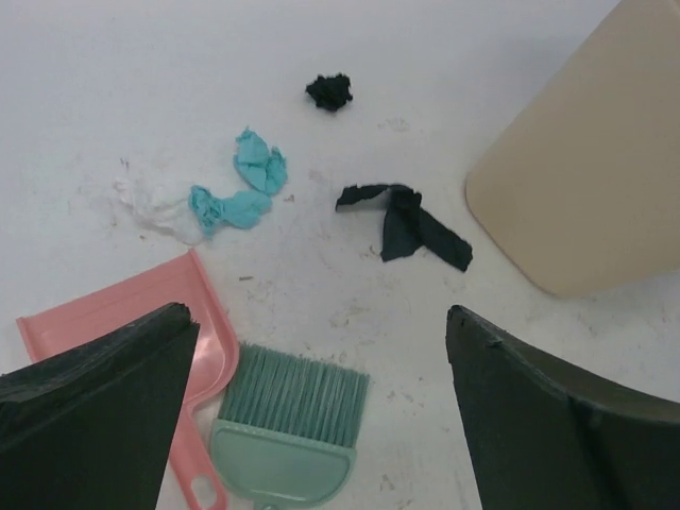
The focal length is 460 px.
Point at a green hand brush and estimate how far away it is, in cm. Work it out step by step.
Location: (287, 424)
Endpoints: (217, 418), (354, 451)
Size in pixels = √((354 - 217)² + (451 - 418)²) = 141 px
Physical size ≈ 11.6 cm
Distance from the camera = focal length · physical size / size in pixels = 460 · 11.6 / 141 = 37.8 cm
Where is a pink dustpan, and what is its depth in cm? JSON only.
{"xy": [83, 319], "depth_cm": 37.1}
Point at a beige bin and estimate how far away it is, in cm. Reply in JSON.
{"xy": [628, 180], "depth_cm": 32.8}
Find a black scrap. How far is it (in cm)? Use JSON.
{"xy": [412, 228], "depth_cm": 46.7}
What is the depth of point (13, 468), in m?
0.07
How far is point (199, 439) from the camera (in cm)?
33.1
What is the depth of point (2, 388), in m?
0.08
